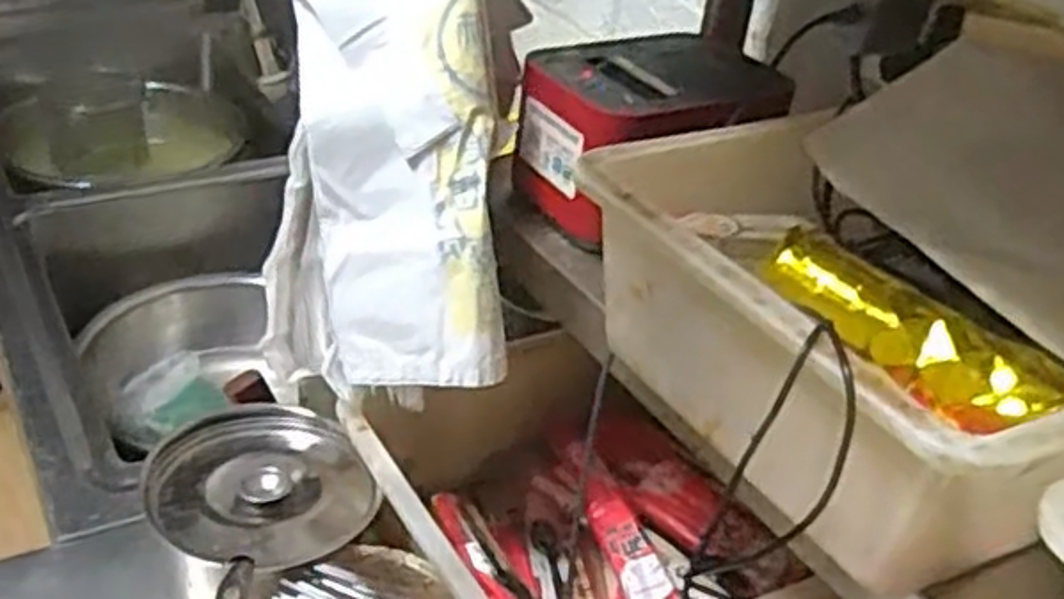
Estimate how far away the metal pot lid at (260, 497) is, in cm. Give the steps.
Endpoints: (139, 488), (378, 488)
True span ≈ 18.2 cm
Span in pixels = 378 − 139 = 239 px
Focal length ≈ 1090 px
Depth = focal length × true span / span in pixels = 1090 × 18.2 / 239 = 83.0 cm
